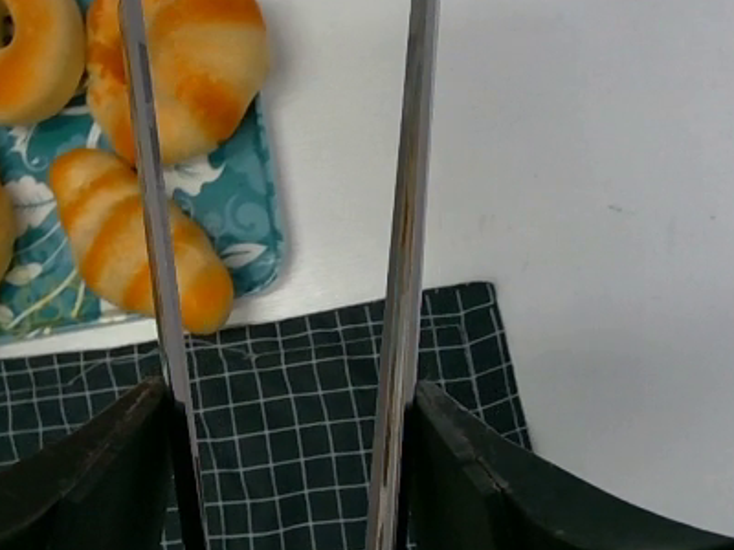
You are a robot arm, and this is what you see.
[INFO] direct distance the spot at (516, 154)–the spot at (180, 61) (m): 0.179
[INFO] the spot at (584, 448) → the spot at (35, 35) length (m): 0.353
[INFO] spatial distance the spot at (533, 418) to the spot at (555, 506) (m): 0.307
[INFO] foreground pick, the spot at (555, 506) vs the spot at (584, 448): spot at (555, 506)
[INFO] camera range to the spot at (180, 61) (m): 0.346
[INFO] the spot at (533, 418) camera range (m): 0.379
